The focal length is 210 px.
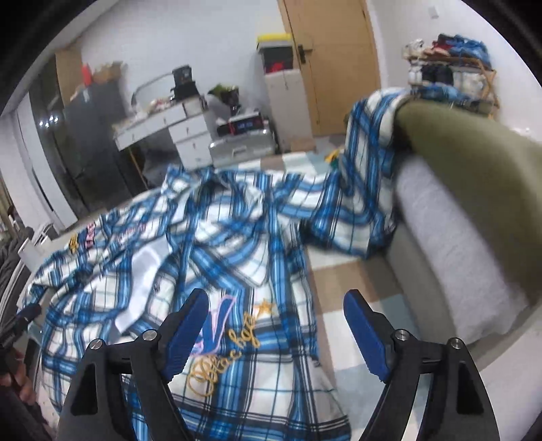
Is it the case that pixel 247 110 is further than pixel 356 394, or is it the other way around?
pixel 247 110

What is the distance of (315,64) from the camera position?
1306 mm

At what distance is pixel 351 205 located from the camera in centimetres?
26.9

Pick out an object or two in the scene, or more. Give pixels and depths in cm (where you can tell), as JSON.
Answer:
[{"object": "olive-green cloth", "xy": [474, 176]}, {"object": "grey sofa", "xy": [451, 258], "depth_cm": 10.7}, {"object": "pale checked floor", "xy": [342, 305]}, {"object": "embroidered lettering", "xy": [224, 356], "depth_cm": 16.9}]

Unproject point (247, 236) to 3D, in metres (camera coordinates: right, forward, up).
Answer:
(-0.042, 0.290, -0.003)

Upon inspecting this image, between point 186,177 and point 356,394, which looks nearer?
point 356,394

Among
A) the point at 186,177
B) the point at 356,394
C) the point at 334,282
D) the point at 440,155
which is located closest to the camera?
the point at 440,155

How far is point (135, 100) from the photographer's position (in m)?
1.311

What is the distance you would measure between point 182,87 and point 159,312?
5.216ft

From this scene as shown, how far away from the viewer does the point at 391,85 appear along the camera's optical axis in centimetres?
125.7

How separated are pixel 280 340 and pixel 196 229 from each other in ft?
0.695

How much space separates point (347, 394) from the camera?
5.23 inches

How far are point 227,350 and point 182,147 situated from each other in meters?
1.600

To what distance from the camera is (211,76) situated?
1.318 metres

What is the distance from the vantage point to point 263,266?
252 mm

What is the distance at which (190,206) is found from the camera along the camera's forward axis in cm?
34.5

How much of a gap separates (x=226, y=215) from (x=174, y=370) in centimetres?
28.1

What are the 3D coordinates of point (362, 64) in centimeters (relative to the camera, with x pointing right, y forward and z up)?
(73.8, 126.4, 147.0)
